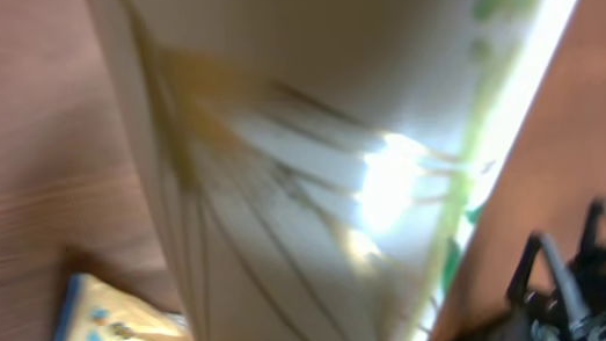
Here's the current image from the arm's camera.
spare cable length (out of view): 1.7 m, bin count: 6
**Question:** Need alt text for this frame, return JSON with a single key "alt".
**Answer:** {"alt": "Blurry close-up of a shiny pale object with brown lines and green marks, over a brown surface, with dark gripper parts at the lower right"}

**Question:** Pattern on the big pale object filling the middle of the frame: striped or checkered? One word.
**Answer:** striped

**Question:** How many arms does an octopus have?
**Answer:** Eight arms

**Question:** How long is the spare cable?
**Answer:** 1.7 m

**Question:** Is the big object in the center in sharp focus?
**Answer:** No, it's blurry.

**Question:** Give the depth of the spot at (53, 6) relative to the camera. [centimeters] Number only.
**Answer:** 33.9

